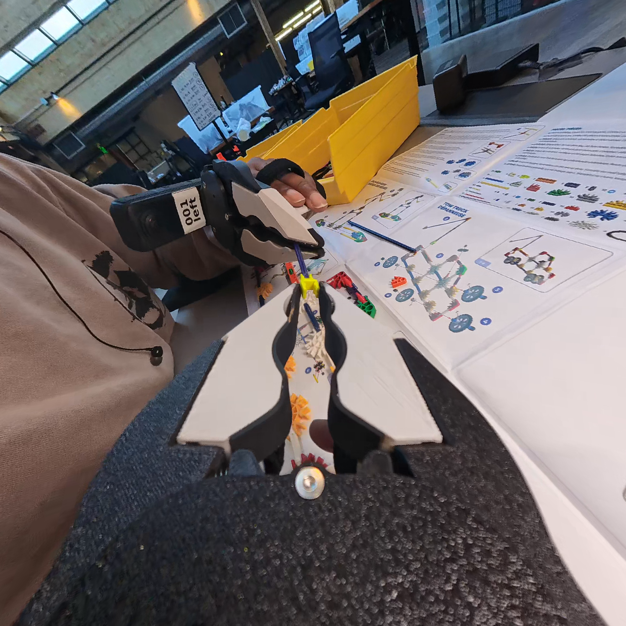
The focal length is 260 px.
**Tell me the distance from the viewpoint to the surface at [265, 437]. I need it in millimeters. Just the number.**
69

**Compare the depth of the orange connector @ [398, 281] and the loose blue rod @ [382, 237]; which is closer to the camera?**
orange connector

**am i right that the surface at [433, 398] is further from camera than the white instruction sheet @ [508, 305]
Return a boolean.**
False

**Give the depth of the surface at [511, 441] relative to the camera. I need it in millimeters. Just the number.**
140

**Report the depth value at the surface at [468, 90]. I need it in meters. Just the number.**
0.517

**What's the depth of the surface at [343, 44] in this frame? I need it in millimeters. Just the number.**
2883

